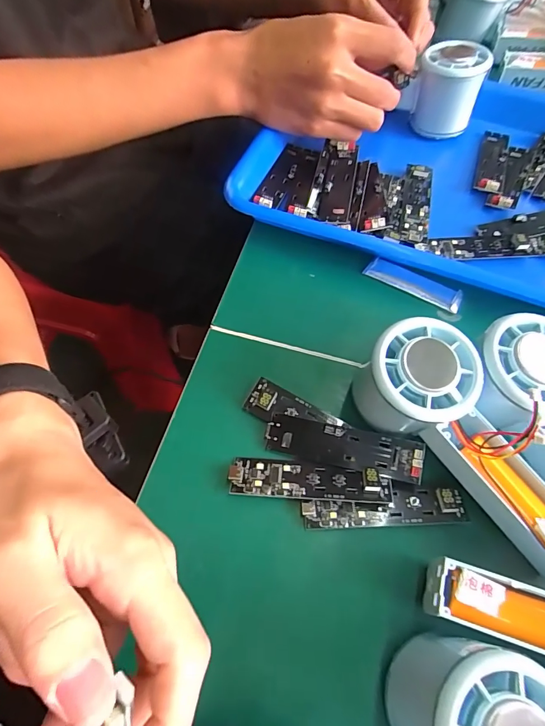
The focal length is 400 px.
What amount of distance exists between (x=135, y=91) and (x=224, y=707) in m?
0.398

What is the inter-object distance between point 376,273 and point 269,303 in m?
0.087

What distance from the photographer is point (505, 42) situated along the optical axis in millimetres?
420

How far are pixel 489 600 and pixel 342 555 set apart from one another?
7.2cm

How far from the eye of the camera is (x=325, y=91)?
304 millimetres

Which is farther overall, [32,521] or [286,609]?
[286,609]

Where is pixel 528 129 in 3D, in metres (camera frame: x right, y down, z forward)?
(0.248, -0.226, 0.388)

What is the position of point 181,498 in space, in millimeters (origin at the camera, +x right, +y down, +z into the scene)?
(-52, 78, 232)

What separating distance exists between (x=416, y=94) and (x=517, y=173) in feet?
0.380

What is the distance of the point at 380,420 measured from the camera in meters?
0.241

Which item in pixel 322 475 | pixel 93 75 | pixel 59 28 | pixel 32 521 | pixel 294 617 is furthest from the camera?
pixel 59 28

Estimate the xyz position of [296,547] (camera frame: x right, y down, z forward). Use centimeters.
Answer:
(1.4, 10.3, 22.4)

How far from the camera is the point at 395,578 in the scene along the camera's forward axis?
8.54 inches

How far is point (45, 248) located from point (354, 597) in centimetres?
44.5

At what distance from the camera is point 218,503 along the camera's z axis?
0.232 metres

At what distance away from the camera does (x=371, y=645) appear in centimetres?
20.1

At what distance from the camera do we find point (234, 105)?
0.333 m

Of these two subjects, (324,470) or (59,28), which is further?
(59,28)

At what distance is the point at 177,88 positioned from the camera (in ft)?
1.034

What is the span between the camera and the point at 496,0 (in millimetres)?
410

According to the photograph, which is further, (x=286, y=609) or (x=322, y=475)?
(x=322, y=475)

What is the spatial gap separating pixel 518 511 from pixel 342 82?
0.311 meters

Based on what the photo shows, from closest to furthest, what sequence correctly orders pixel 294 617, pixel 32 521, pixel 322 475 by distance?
pixel 32 521 < pixel 294 617 < pixel 322 475
